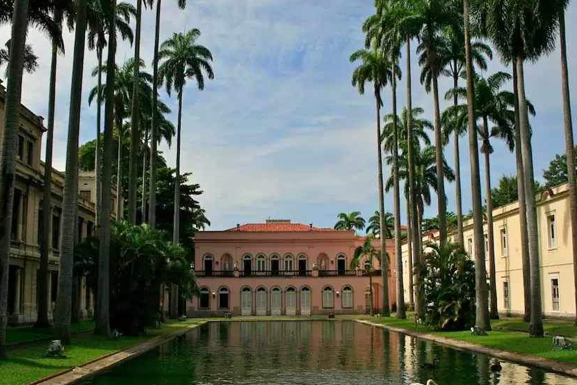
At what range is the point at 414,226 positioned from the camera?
132 feet

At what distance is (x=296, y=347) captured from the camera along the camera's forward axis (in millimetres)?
24180

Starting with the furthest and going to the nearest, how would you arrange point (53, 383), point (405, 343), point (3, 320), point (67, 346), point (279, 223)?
point (279, 223), point (405, 343), point (67, 346), point (3, 320), point (53, 383)

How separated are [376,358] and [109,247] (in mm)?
12822

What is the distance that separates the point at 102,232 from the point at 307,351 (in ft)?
31.1

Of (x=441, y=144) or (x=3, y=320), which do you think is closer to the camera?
(x=3, y=320)

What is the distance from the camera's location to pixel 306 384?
44.8ft

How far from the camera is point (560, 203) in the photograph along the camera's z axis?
3233cm

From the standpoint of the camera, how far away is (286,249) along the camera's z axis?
61.0 meters

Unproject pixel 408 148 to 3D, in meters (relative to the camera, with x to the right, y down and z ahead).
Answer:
(7.33, -2.67, 38.06)

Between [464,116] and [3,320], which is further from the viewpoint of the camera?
[464,116]

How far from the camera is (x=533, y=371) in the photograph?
1523 centimetres

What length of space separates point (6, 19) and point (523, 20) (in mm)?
19774

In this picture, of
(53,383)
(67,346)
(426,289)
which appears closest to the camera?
(53,383)

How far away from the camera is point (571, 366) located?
15011 millimetres

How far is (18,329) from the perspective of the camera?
2824cm

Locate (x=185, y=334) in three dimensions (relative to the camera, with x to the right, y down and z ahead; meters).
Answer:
(-5.39, 7.44, 32.61)

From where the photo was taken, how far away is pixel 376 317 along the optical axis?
47.1 m

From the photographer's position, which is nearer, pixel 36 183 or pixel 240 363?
pixel 240 363

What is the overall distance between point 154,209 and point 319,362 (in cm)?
2296

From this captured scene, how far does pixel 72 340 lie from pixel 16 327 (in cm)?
949

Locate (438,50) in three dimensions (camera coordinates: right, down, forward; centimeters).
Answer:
(843, -801, 3528)

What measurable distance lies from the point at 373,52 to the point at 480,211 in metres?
21.4
